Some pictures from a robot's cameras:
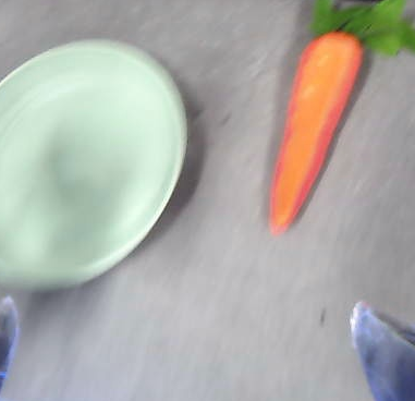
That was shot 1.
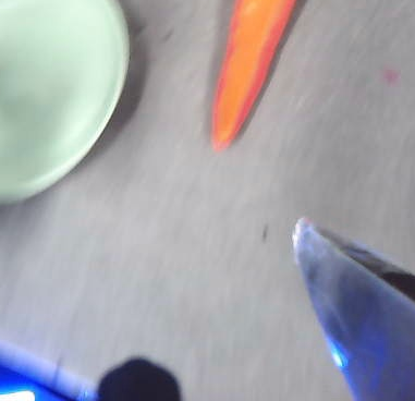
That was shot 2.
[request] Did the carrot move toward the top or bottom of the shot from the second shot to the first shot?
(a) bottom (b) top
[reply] (a)
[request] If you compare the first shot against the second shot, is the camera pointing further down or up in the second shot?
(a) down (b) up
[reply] (a)
